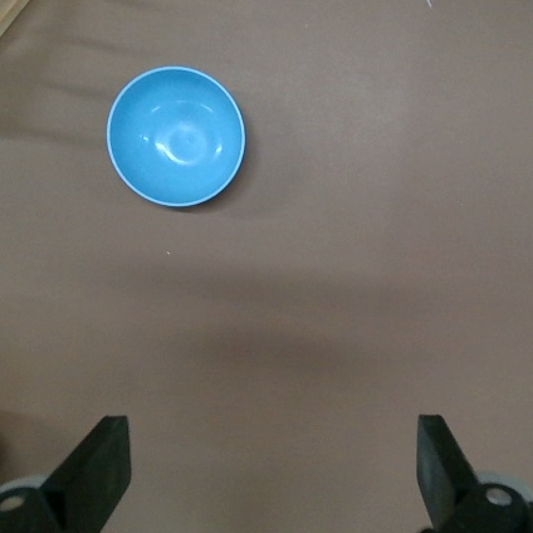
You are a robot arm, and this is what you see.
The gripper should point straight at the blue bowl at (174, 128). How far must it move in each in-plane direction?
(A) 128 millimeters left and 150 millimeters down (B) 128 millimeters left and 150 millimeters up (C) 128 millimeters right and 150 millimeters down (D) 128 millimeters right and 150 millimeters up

B

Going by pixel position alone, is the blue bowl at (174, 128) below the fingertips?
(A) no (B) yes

A

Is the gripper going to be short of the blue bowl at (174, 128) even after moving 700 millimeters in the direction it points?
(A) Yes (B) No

B

